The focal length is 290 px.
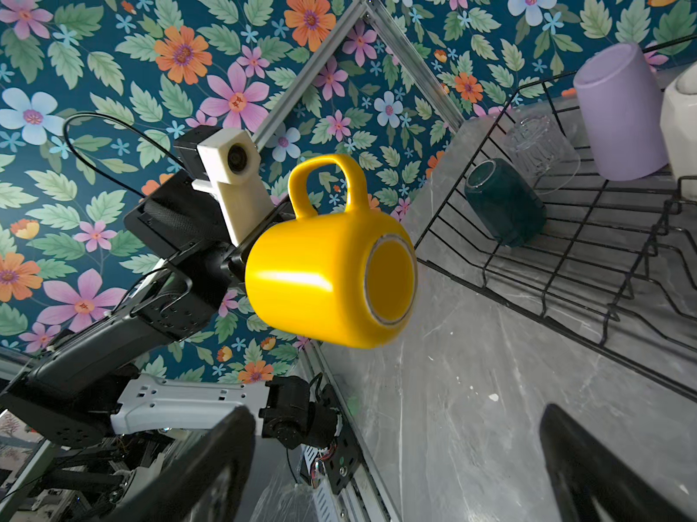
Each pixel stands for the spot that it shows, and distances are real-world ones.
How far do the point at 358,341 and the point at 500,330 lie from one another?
31.5 cm

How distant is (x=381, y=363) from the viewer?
57.0cm

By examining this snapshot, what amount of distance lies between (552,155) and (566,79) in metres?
0.250

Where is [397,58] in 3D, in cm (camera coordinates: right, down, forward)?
(13.1, -49.6, 74.3)

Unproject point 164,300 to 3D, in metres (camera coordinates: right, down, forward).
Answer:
(-0.192, 0.039, 0.342)

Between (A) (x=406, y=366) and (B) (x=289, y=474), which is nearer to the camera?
(A) (x=406, y=366)

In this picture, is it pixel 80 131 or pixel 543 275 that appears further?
pixel 80 131

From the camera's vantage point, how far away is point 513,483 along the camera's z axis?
0.976ft

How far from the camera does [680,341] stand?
0.236 metres

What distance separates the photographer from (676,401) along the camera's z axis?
0.223 m

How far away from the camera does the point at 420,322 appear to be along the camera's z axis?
535 millimetres

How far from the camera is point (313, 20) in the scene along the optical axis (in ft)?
2.229

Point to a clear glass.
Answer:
(539,144)

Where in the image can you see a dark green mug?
[505,209]

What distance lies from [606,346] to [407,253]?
27.4cm

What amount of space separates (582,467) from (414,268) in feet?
0.426

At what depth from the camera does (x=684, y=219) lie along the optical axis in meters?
0.269

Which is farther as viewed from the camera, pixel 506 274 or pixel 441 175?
pixel 441 175

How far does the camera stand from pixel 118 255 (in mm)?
704
